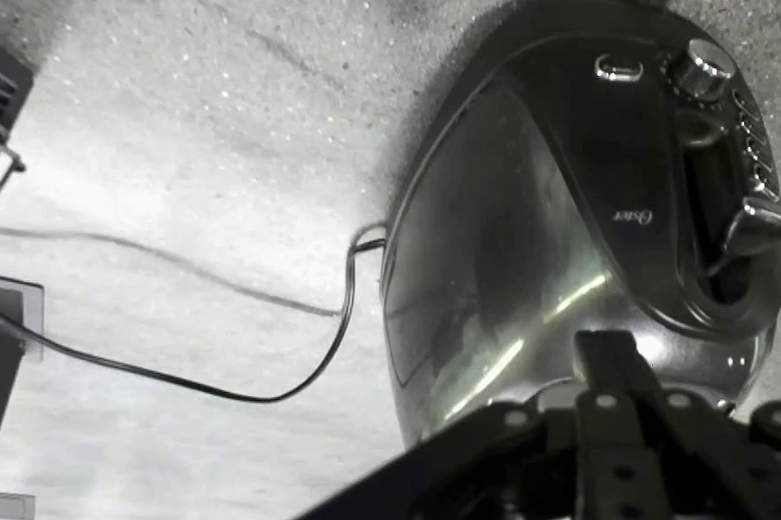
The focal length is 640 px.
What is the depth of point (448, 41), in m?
0.33
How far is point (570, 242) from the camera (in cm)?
25.9
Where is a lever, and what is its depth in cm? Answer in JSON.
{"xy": [757, 228], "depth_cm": 25.1}
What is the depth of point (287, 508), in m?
0.97
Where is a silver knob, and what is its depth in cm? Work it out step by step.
Location: (703, 70)
Opposite edges: (682, 55), (726, 88)
Apparent size = √((726 - 682)² + (88 - 55)²) = 55 px
Real size ≈ 2.3 cm
Depth = focal length × real size / apparent size = 640 × 2.3 / 55 = 26.8 cm
